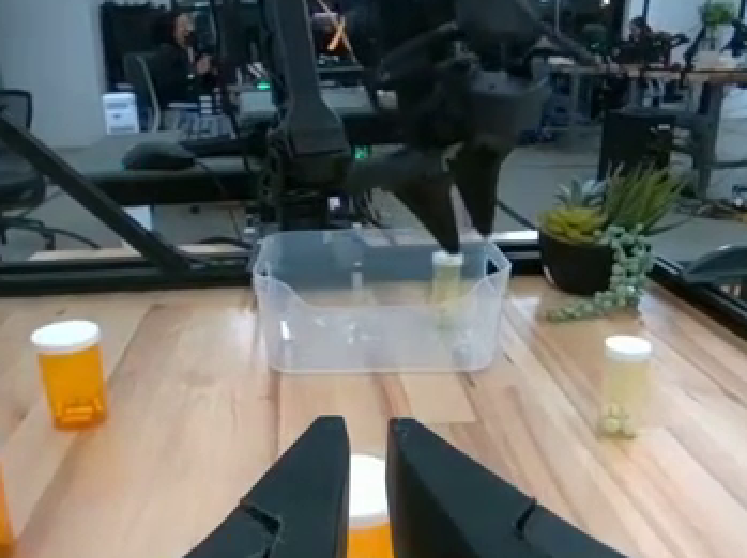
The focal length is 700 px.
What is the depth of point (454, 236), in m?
0.554
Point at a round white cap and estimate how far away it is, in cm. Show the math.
Position in the image: (63, 338)
Opposite edges: (31, 337), (99, 337)
Apparent span = 99 - 31 = 68 px
Real span ≈ 4.5 cm
Depth = focal length × real span / apparent span = 700 × 4.5 / 68 = 46.3 cm
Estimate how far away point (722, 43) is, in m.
3.788
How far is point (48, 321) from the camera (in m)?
0.678
